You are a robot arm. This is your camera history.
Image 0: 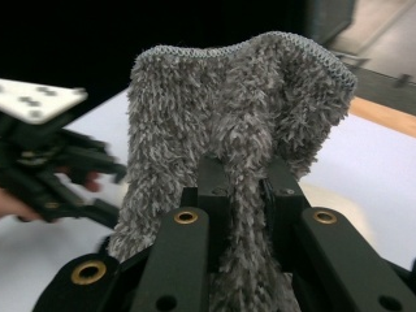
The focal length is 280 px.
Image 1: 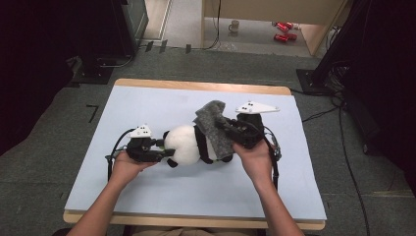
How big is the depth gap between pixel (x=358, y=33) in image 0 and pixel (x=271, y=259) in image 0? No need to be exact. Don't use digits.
one hundred seventy centimetres

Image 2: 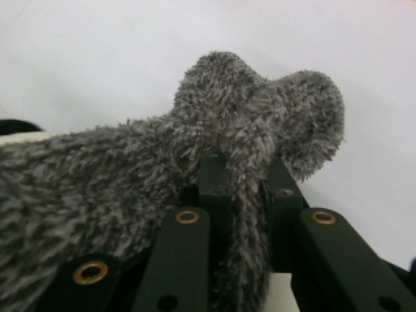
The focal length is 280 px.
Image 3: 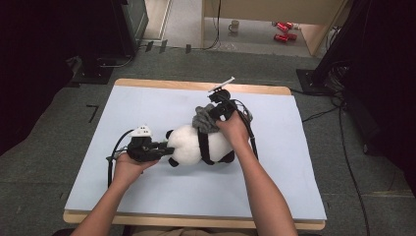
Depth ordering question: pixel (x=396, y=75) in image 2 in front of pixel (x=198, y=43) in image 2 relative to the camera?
yes

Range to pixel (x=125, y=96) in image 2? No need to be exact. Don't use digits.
twenty-three centimetres

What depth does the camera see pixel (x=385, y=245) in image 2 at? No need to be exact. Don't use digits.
seventeen centimetres

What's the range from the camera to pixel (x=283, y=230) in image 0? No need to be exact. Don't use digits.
eight centimetres

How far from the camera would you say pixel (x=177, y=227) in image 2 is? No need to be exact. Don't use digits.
seven centimetres

